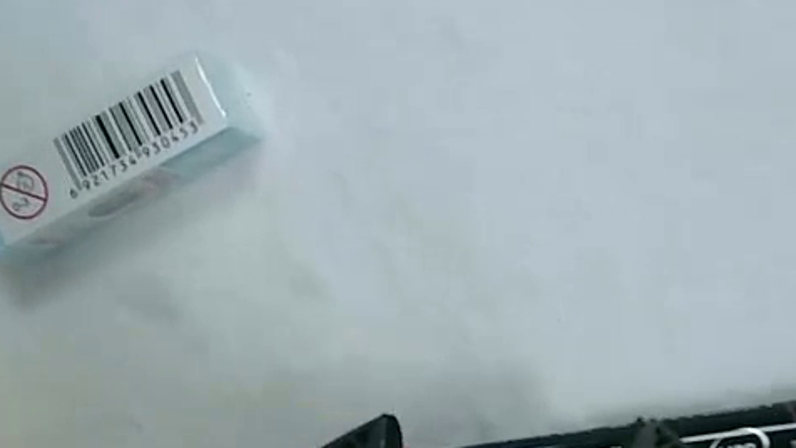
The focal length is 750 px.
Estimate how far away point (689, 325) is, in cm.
14.6
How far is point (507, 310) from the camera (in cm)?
14.9
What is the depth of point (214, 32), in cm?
14.9
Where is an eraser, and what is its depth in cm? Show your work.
Position in the image: (179, 122)
Opposite edges: (79, 121), (127, 207)
Size in the image = sqrt((127 - 79)**2 + (207 - 121)**2) = 98 px
Physical size ~ 1.8 cm
Depth = focal length * physical size / size in the image = 750 * 1.8 / 98 = 13.8 cm
